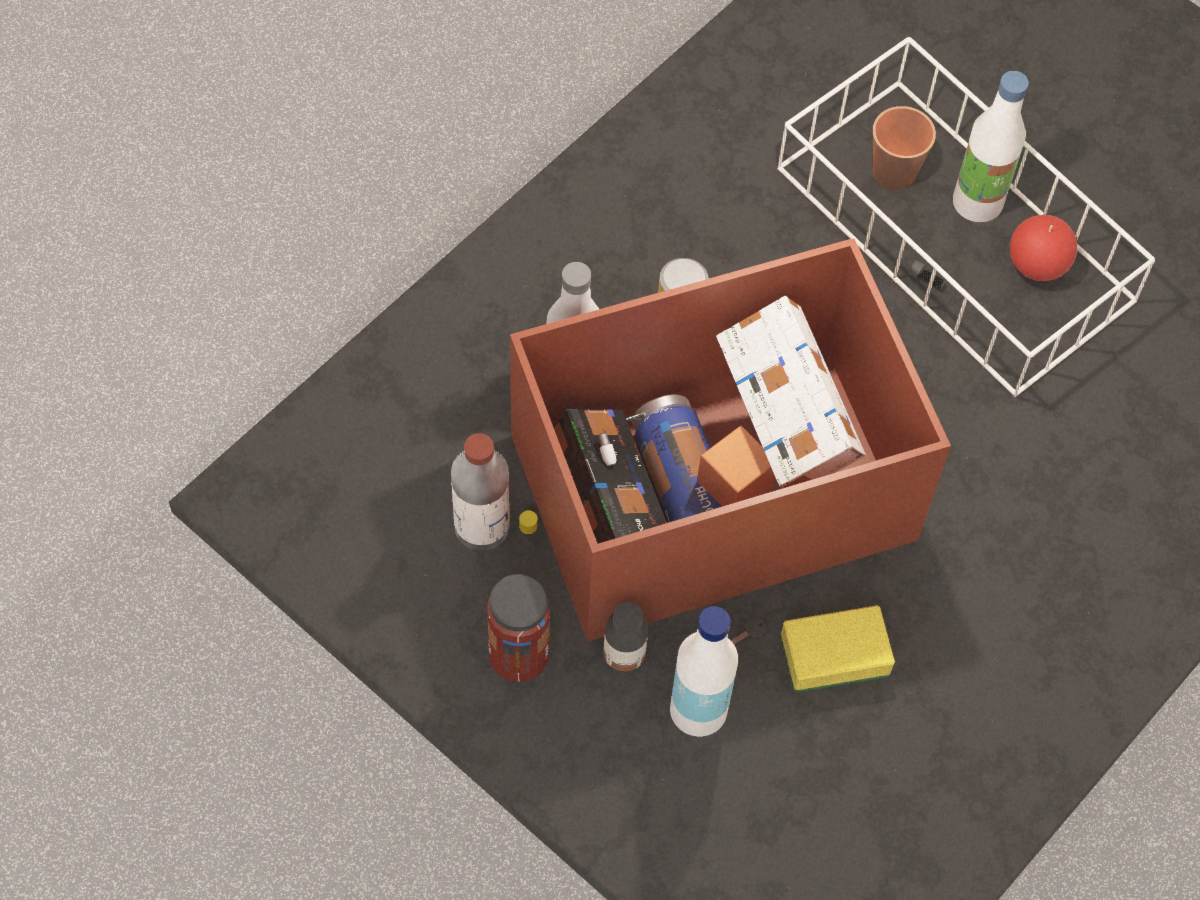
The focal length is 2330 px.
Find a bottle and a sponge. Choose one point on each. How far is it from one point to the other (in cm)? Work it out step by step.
Bottle: at (480, 494), depth ≈ 238.9 cm
Sponge: at (837, 648), depth ≈ 242.3 cm
Gap across the image ≈ 40.4 cm
Depth gap = 242.3 − 238.9 = 3.4 cm
Straight-line distance = √(gap across the image² + depth gap²) = √(40.4² + 3.4²) = 40.5 cm
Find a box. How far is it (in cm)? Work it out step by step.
Pixel: (790, 394)
Edge pixels: (753, 314), (824, 475)
Apparent span = √((824 − 753)² + (475 − 314)²) = 176 px
Physical span ≈ 19.2 cm
Distance = focal length × physical span / apparent span = 2330 × 19.2 / 176 = 254.2 cm
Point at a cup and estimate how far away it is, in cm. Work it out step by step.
Pixel: (900, 146)
Edge pixels: (904, 106), (904, 188)
Apparent span = 188 − 106 = 82 px
Physical span ≈ 9.5 cm
Distance = focal length × physical span / apparent span = 2330 × 9.5 / 82 = 269.9 cm
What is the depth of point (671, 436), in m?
2.493
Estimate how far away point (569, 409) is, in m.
2.547
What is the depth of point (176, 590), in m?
3.443
